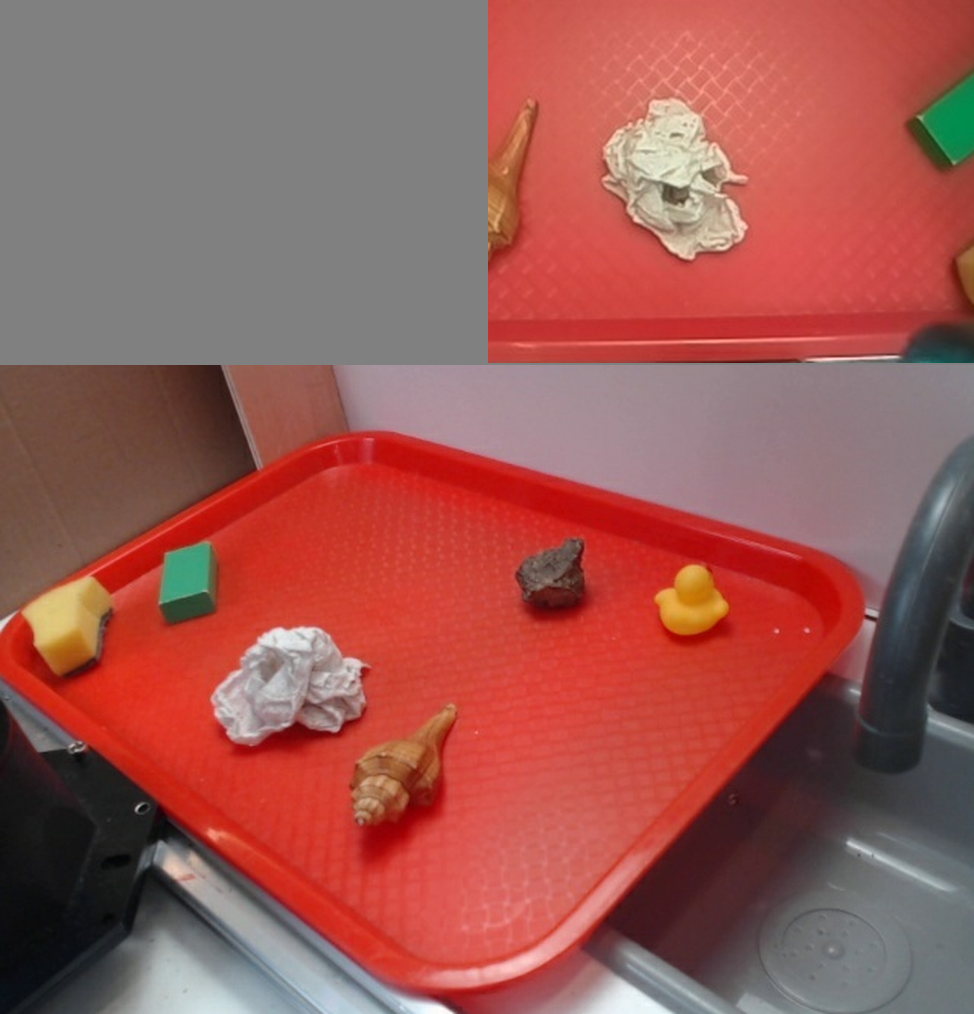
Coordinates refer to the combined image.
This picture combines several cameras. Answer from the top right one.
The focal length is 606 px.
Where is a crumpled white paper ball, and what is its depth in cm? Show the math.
Position in the image: (671, 179)
Edge pixels: (632, 125), (729, 248)
Size in pixels = √((729 − 632)² + (248 − 125)²) = 157 px
True size ≈ 7.4 cm
Depth = focal length × true size / size in pixels = 606 × 7.4 / 157 = 28.6 cm
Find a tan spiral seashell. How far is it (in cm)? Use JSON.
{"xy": [496, 196], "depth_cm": 27.3}
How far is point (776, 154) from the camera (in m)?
0.289
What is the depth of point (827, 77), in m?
0.293
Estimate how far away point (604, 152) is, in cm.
28.6
